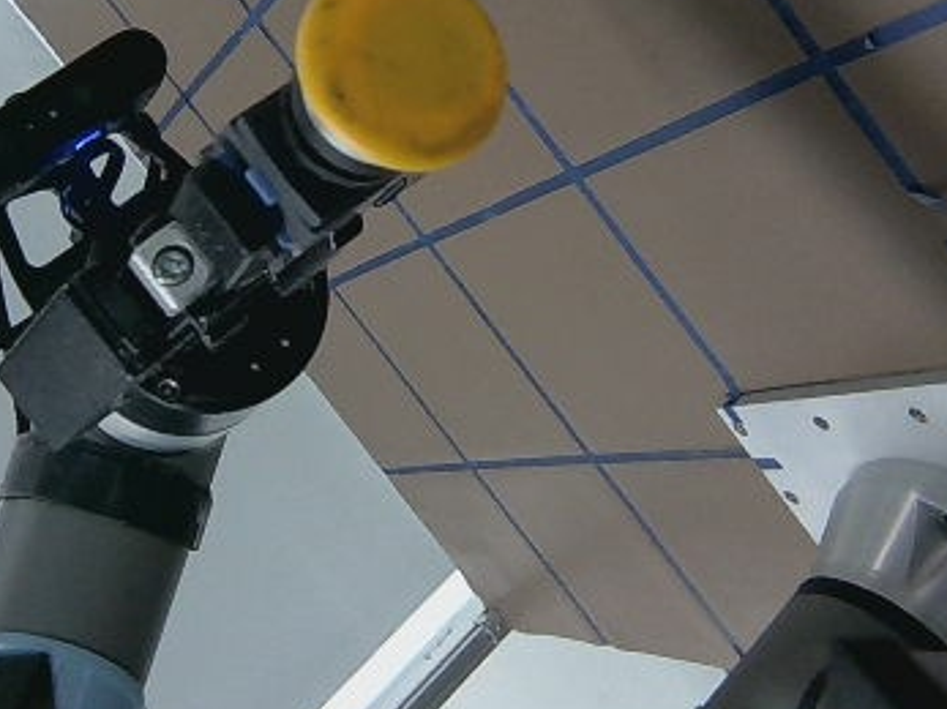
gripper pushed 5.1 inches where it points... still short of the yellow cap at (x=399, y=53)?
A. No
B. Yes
A
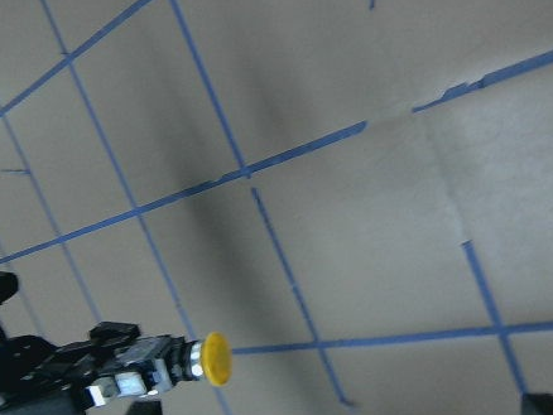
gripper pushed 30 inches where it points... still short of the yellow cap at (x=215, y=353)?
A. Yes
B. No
B
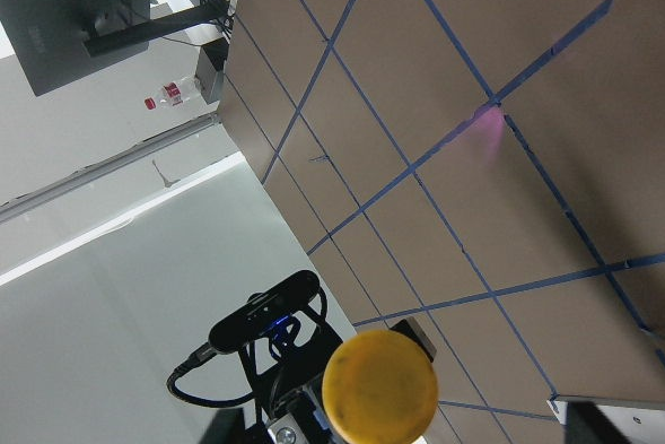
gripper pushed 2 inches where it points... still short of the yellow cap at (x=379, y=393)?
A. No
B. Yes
A
